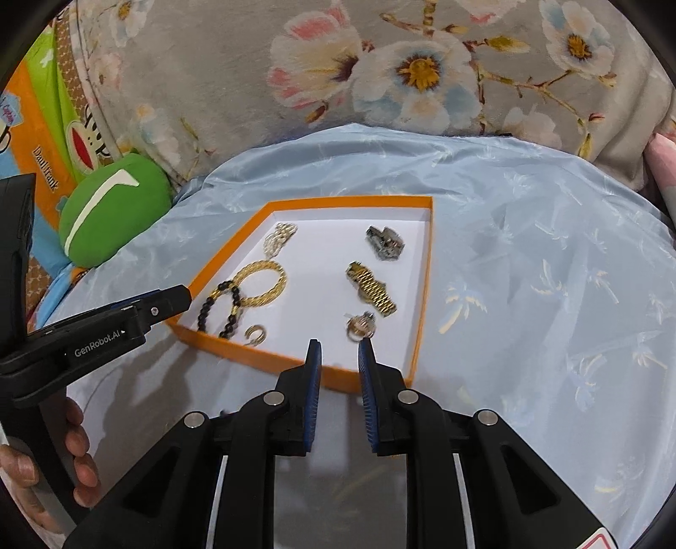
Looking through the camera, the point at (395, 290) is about 8.3 inches away.
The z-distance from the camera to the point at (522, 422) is 4.3 inches.
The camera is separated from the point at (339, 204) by 11.7 inches.
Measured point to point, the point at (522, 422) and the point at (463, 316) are 3.5 inches apart.
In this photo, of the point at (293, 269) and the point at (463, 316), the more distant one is the point at (293, 269).
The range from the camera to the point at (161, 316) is 5.4 inches.
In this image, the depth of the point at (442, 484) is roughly 1.7 inches.
